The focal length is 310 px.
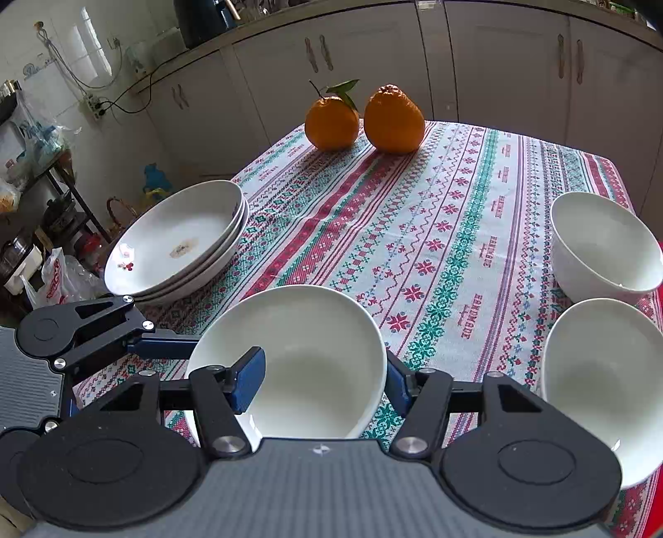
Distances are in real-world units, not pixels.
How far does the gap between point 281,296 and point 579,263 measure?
0.187 meters

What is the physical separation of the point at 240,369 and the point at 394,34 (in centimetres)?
103.9

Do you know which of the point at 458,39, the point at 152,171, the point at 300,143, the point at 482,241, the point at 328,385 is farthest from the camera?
the point at 152,171

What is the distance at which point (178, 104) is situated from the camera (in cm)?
131.6

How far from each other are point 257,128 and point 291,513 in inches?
57.71

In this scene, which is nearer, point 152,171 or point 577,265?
point 577,265

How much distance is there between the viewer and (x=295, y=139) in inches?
19.20

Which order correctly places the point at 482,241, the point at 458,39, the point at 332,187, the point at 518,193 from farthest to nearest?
the point at 458,39
the point at 332,187
the point at 518,193
the point at 482,241

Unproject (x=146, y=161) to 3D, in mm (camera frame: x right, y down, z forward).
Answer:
(-1049, -736, 1521)

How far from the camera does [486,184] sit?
0.980ft

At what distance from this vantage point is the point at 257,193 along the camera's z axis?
15.60 inches

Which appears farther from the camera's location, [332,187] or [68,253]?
[68,253]

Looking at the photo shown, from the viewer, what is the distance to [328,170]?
38.5cm

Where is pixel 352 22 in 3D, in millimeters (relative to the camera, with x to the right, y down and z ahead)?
(97, -844, 720)

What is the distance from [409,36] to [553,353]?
0.988 m

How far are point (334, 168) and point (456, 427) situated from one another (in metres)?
0.338

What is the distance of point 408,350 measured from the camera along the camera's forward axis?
200mm

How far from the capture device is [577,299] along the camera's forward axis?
0.540 feet

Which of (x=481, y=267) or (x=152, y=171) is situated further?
(x=152, y=171)

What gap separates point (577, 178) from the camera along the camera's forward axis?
27.2cm

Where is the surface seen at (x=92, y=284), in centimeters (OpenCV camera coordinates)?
(-90.5, 0.1, 97.1)

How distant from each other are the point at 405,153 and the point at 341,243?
0.183 m

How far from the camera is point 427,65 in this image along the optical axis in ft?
2.446
